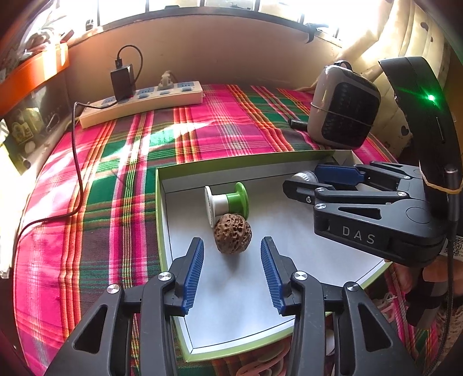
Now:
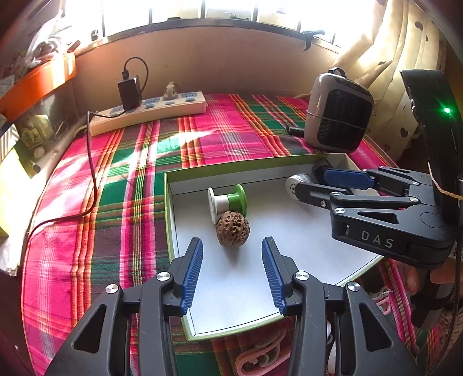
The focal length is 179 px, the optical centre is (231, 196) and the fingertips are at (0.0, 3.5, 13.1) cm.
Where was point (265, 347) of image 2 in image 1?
[268, 361]
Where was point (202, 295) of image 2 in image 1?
[200, 307]
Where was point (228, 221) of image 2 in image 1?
[227, 225]
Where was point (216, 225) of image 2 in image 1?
[213, 228]
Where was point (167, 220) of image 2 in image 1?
[159, 221]
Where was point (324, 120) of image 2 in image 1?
[330, 114]
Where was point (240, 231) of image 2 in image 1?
[241, 237]
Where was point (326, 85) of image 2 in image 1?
[333, 78]
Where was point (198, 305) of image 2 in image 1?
[196, 318]
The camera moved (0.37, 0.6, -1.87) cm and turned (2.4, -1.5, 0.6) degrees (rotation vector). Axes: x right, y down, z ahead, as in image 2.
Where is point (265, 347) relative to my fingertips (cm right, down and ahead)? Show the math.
Match in image 1: (268, 361)
Lens distortion: too large to triangulate
Depth by eye: about 9.2 cm
Right of the camera: about 2.4 cm
Down from the camera: about 10.7 cm
Offset = (right, down, depth) - fingertips = (2.4, 10.7, 9.2) - (0.0, 3.5, 13.1) = (2.4, 7.2, -3.9) cm
Would the fingertips close on that exact spot? no
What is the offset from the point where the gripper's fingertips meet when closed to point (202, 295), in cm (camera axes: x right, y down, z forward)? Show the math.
Match in image 1: (200, 307)
Lens distortion: too large to triangulate
Depth by eye: about 12.8 cm
Right of the camera: about -2.4 cm
Down from the camera: about 8.0 cm
Offset = (right, down, depth) - fingertips = (-2.4, 8.0, 12.8) - (0.0, 3.5, 13.1) = (-2.4, 4.5, -0.3) cm
Would the fingertips close on that exact spot? no
